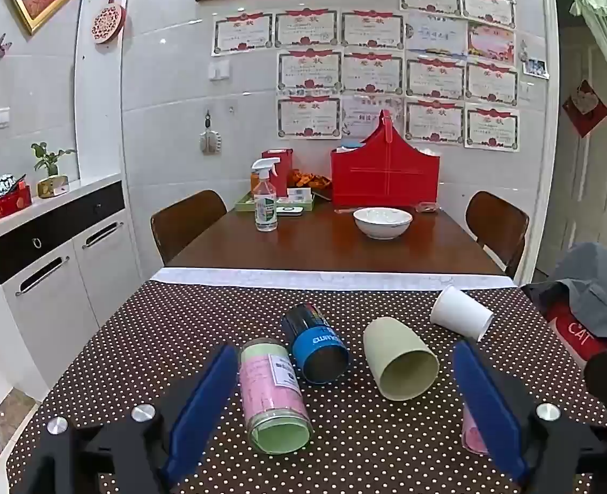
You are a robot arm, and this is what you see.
The white paper cup at column 460, row 313 is how far from the blue cup at column 317, row 344? Roughly is fine.
9 inches.

Quick one: the dotted tablecloth at column 368, row 489 or the spot at column 243, row 457, which is farther out from the camera?
The spot at column 243, row 457.

The blue cup at column 317, row 344 vs the white paper cup at column 460, row 313: is the first one nearer the camera?
Yes.

distance from camera to the spot at column 313, row 79? Roughly is fine.
50 inches.

